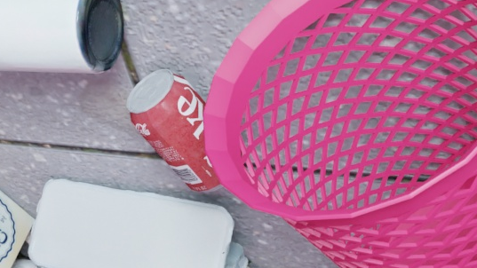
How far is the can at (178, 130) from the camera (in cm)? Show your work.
Edge pixels: (133, 88), (220, 185)
Real span ≈ 10.2 cm
Span in the image = √((220 - 133)² + (185 - 88)²) = 130 px
Focal length ≈ 820 px
Depth = focal length × real span / span in the image = 820 × 10.2 / 130 = 64.3 cm
